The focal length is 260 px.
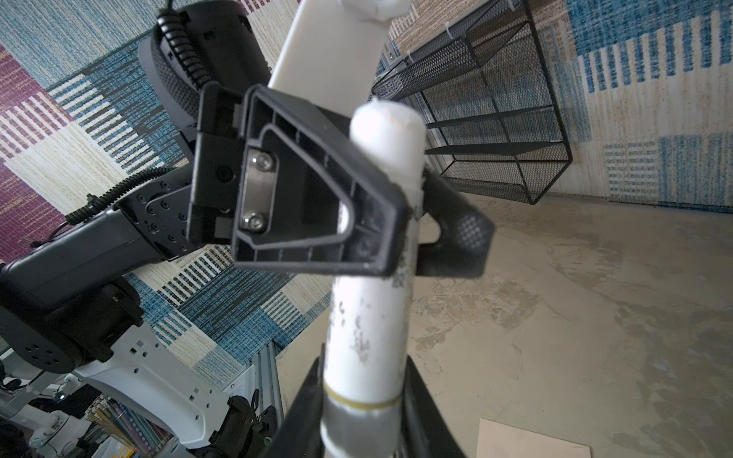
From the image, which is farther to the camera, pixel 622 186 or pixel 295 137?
pixel 622 186

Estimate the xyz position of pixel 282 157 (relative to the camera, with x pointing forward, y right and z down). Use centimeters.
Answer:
(9.3, -2.9, -2.3)

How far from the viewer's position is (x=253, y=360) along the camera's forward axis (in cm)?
74.5

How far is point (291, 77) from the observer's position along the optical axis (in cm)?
11.6

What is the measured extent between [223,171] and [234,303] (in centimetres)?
70.9

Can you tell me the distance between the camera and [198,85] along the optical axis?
14.3 centimetres

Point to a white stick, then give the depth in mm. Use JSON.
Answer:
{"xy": [368, 316], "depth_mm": 69}

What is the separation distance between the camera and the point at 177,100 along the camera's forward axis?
15.3 centimetres

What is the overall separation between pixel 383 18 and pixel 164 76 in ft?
0.422

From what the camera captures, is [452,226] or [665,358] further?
[665,358]

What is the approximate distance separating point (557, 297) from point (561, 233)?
142 mm

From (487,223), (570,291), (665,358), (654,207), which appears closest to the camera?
(487,223)

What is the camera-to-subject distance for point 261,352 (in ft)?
2.474

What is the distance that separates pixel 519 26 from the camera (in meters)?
0.394

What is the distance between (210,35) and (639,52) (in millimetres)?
527

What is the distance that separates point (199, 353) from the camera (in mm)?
701

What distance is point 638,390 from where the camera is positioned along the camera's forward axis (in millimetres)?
281

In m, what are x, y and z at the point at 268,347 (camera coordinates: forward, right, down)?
(0.751, -0.274, 0.332)
